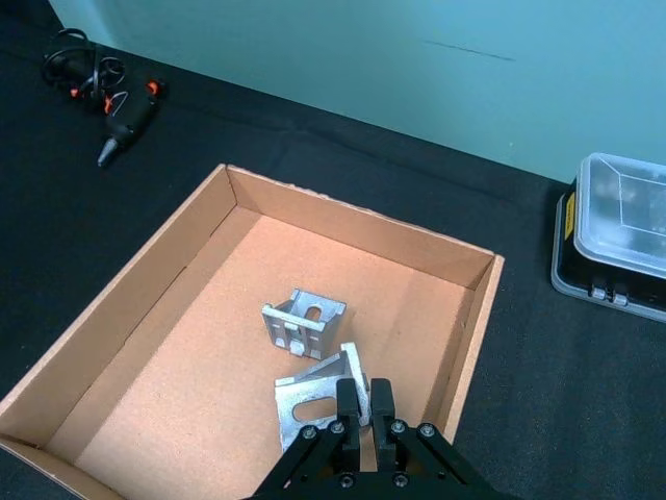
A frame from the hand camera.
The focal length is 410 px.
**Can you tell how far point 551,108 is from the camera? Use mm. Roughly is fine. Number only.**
558

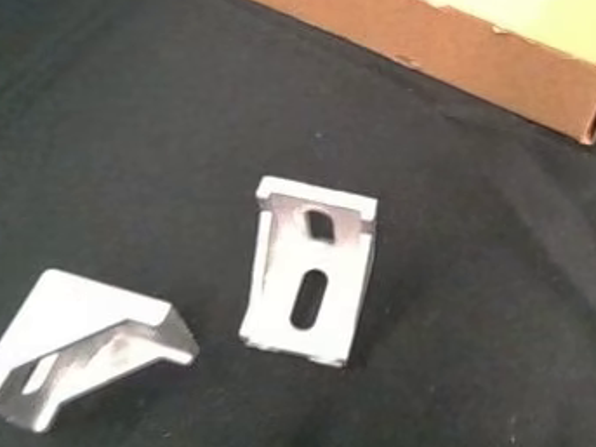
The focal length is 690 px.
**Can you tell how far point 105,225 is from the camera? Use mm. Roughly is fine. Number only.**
250

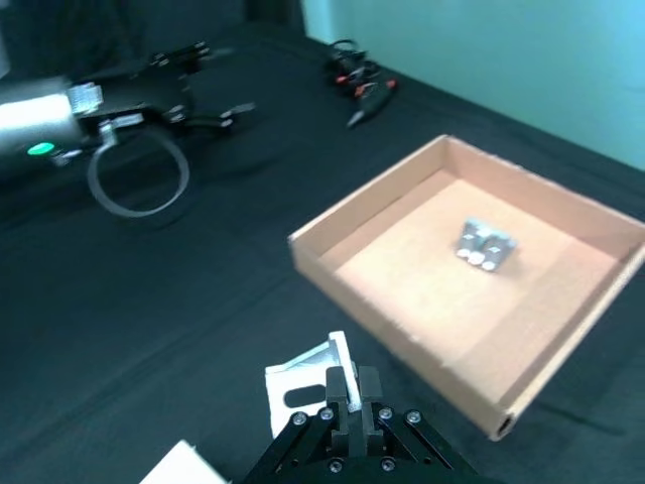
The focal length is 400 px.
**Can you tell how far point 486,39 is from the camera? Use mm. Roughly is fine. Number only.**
745

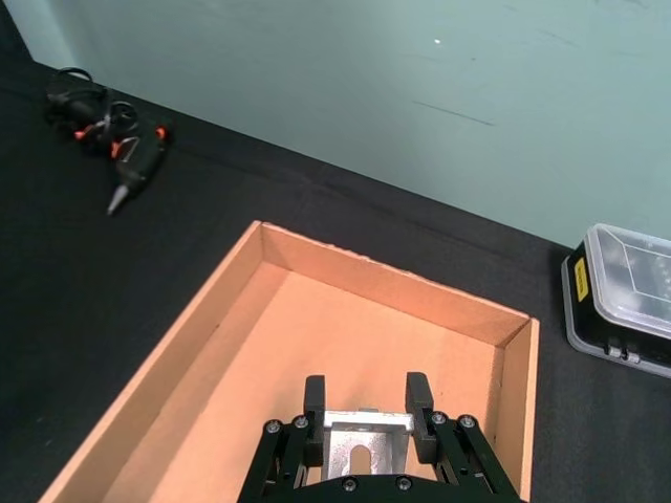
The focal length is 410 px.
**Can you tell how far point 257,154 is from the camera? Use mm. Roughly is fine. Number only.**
408

